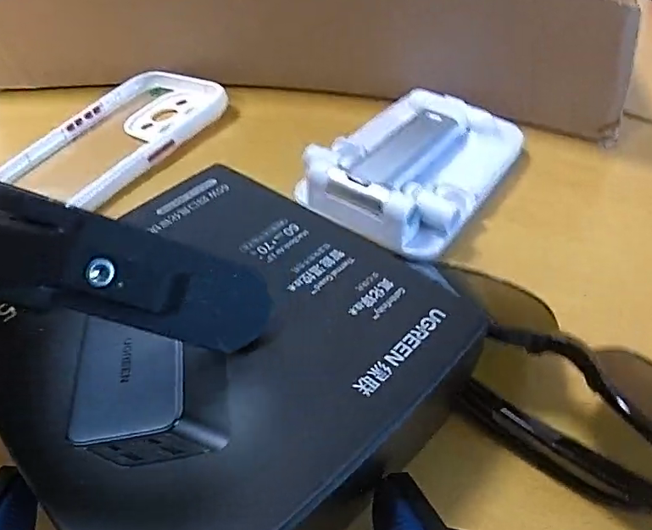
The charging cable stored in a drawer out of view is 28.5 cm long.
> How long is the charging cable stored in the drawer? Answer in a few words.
28.5 cm long
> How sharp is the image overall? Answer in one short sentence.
The image is a little soft, but the larger printing is still readable.
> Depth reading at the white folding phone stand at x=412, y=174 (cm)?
19.8
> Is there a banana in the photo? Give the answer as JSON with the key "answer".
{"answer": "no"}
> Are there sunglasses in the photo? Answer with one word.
Yes
